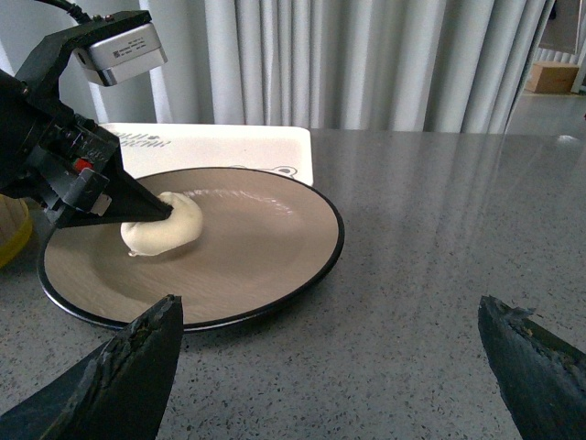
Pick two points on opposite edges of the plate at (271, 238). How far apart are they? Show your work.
Real size ≈ 21.1 cm
Edges: (40, 275), (342, 224)
Size in the image = √((342 - 40)² + (275 - 224)²) = 306 px
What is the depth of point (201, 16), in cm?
62.3
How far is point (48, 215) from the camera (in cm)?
23.2
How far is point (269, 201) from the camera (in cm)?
35.3
